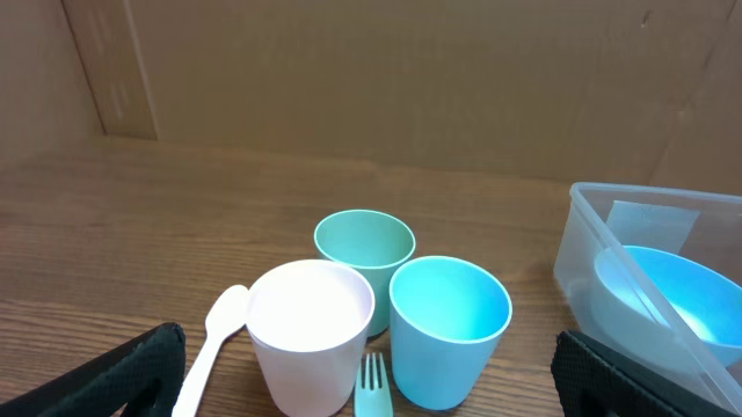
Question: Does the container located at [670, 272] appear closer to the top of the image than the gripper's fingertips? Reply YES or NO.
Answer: YES

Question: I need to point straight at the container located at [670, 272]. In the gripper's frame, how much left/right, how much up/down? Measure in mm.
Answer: right by 270, down by 128

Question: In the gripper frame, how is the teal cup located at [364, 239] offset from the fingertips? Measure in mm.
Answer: left by 6, down by 92, forward by 208

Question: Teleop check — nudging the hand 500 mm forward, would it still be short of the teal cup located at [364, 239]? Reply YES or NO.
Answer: NO

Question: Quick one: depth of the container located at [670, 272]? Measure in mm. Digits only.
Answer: 337

